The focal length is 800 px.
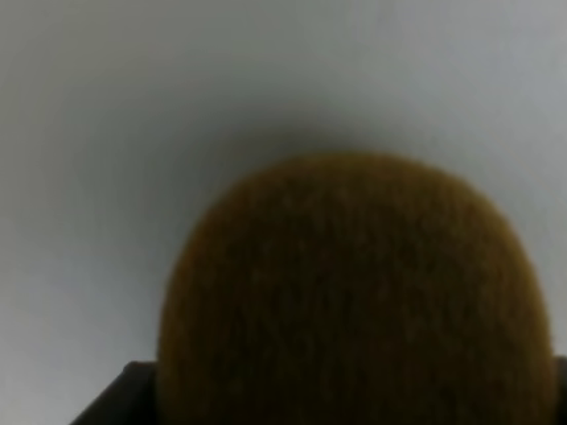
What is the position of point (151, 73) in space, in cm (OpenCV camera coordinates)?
(-2.1, -2.2, 12.7)

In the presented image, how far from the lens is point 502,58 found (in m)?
0.126

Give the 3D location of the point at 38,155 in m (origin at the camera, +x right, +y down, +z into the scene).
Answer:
(-0.039, -0.009, 0.132)

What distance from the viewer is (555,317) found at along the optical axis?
141 mm

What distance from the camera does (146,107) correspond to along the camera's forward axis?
129mm

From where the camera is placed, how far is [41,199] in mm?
134

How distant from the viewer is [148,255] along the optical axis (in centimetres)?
13.8

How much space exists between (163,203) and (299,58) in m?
0.033

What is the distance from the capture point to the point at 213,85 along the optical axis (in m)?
0.128

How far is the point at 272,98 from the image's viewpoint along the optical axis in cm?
12.8

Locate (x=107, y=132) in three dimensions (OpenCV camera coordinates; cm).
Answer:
(-2.8, -1.3, 13.1)

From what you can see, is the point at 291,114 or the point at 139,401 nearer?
the point at 139,401

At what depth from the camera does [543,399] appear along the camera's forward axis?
9.6cm

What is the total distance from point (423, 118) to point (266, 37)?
0.093ft

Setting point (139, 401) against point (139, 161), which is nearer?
point (139, 401)

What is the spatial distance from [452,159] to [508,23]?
0.023 m

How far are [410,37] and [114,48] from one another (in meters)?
0.046

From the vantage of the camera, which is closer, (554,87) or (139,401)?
(139,401)

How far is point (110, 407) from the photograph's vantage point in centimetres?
10.5

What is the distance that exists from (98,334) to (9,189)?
2.9 cm

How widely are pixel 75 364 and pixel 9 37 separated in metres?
0.057
